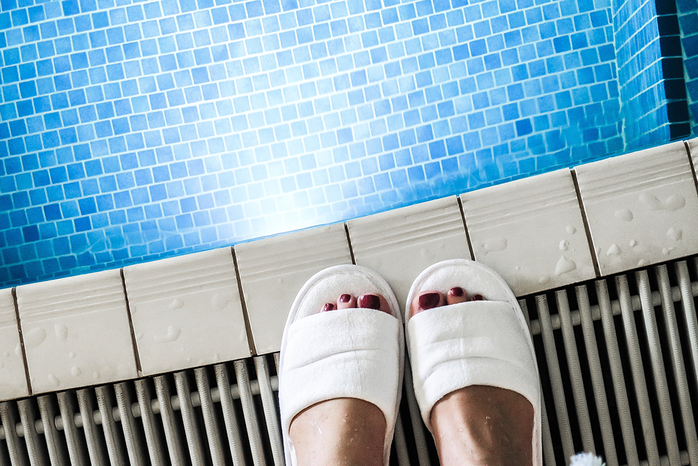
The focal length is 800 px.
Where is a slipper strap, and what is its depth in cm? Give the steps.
Position in the image: (471, 352)
Opposite edges: (409, 350), (531, 353)
Apparent span = √((531 - 409)² + (353 - 350)²) = 122 px
Real span ≈ 10.7 cm
Depth = focal length · real span / apparent span = 800 · 10.7 / 122 = 70.2 cm
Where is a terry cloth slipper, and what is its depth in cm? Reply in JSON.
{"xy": [340, 353], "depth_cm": 71.9}
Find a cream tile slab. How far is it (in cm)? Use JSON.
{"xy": [643, 208], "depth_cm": 69.2}
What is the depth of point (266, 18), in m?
0.879
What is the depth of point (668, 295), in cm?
70.3
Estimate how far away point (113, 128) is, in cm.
89.3
